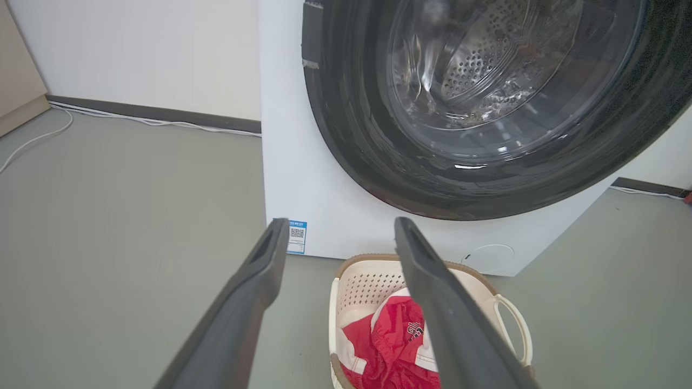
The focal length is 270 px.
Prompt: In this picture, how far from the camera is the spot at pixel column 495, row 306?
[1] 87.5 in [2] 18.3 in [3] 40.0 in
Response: [2] 18.3 in

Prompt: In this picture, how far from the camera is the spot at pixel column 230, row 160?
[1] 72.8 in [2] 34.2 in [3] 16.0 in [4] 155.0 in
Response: [2] 34.2 in

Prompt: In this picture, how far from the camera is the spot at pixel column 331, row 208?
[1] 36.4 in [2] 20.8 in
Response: [2] 20.8 in

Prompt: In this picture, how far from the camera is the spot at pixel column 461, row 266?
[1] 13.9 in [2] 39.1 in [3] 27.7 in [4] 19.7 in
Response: [4] 19.7 in

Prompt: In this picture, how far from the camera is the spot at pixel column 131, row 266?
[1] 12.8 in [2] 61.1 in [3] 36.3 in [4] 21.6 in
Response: [4] 21.6 in

